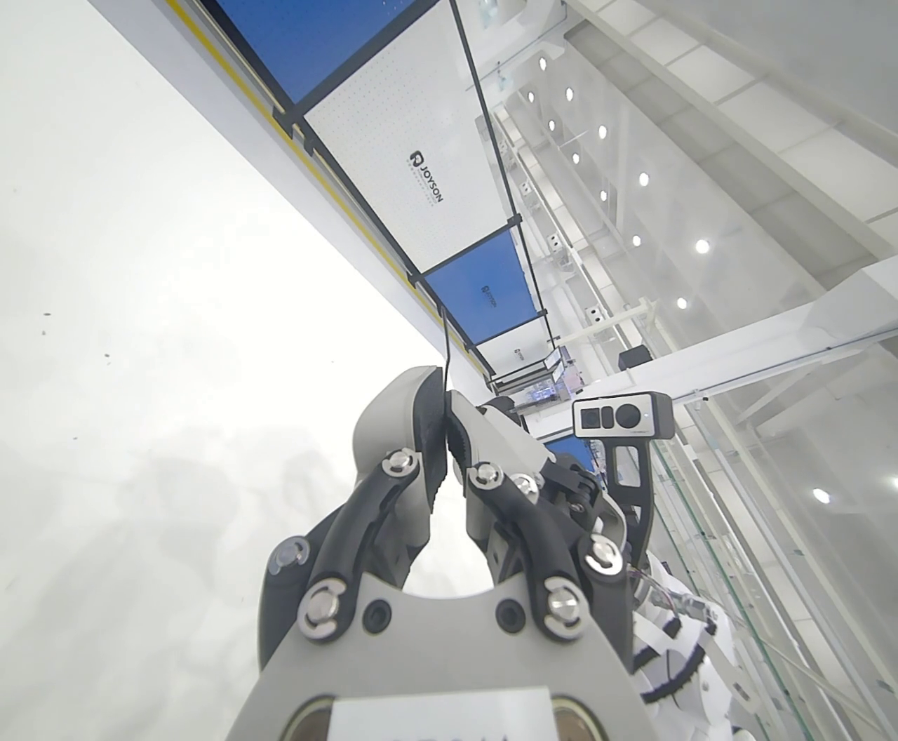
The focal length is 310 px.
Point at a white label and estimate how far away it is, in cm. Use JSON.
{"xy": [497, 713], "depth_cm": 4.7}
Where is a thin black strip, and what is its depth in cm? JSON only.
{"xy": [515, 219], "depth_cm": 234.0}
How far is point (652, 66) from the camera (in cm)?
350.0
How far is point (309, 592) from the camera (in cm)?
6.3
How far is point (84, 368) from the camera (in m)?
0.164
